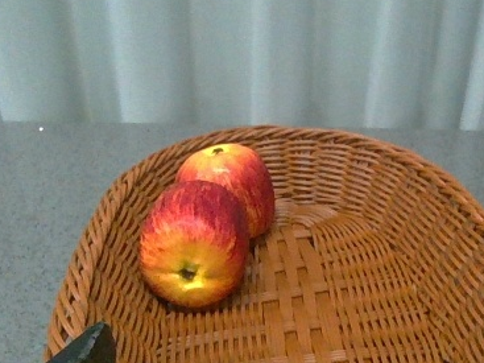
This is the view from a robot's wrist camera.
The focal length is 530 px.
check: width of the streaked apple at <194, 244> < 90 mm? Yes.
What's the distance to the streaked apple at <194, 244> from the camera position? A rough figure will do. I'd estimate 293 mm.
